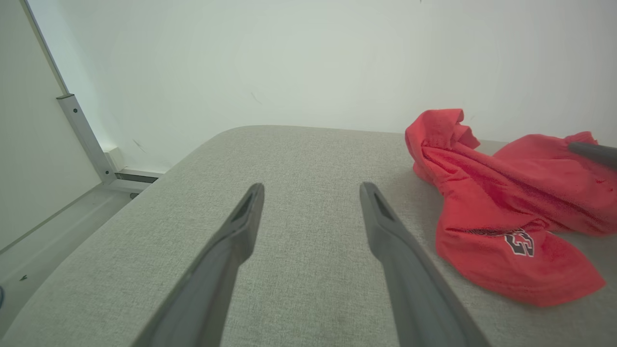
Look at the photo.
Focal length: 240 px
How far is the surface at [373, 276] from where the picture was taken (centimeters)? 20.6 cm.
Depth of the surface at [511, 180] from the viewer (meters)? 0.207 m.
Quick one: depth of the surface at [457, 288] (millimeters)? 194 mm.
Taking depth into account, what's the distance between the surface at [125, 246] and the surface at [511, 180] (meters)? 0.395 m.
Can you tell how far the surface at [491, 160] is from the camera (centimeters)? 20.9 cm.
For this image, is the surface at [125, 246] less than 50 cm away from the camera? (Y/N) Y.
